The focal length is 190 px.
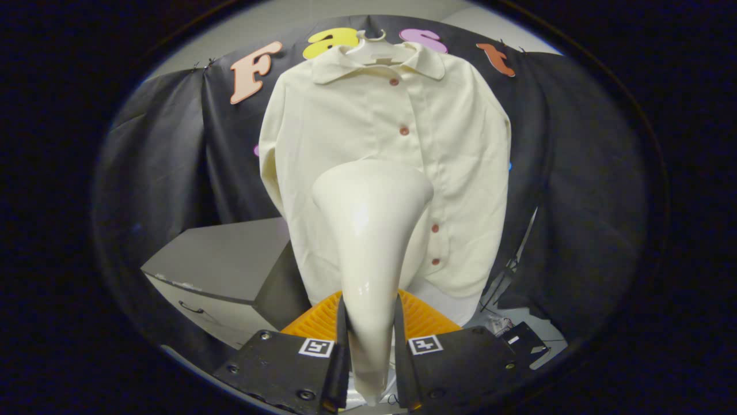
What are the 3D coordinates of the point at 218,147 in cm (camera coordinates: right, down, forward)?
(-59.6, -30.2, 50.1)

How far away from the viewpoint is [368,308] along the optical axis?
106 mm

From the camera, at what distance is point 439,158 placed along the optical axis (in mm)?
251

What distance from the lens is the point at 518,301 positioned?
2.718 ft

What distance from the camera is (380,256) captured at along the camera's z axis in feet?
0.384

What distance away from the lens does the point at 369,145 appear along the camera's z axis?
23.8 cm

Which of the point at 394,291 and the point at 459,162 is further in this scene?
the point at 459,162

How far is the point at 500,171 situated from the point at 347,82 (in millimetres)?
294

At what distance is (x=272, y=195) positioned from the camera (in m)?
0.282

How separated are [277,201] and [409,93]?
286mm

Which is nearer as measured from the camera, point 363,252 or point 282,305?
point 363,252

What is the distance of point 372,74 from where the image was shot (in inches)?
7.96

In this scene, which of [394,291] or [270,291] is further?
[270,291]

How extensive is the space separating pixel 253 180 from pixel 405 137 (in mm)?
612

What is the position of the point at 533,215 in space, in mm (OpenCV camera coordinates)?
(811, 5, 689)

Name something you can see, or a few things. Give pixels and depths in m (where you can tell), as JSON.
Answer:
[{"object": "soft cream shirt", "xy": [345, 132], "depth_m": 0.232}, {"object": "hanger", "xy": [377, 49]}, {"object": "garment steamer", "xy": [371, 230]}]

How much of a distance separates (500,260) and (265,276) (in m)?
1.013

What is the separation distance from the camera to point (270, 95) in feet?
1.475
